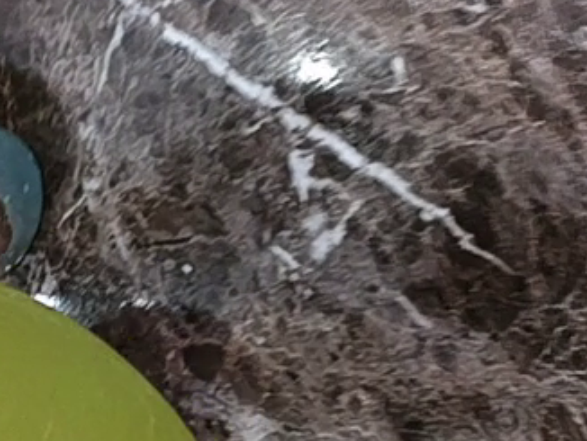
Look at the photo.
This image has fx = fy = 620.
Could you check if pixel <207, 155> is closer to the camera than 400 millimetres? yes
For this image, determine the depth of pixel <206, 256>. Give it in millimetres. 240 millimetres
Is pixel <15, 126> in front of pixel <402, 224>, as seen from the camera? no
